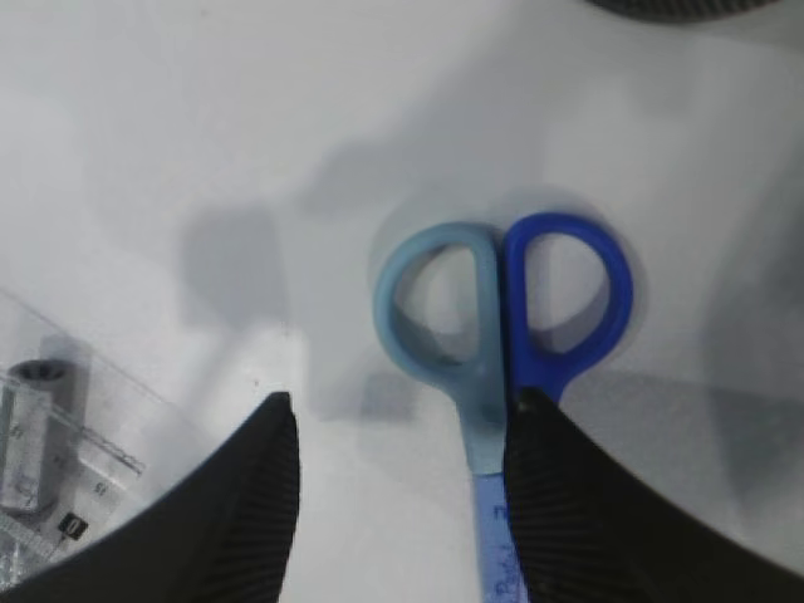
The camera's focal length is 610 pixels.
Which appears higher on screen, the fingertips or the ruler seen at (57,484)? the fingertips
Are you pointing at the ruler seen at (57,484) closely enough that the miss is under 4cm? no
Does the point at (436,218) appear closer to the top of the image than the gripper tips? yes
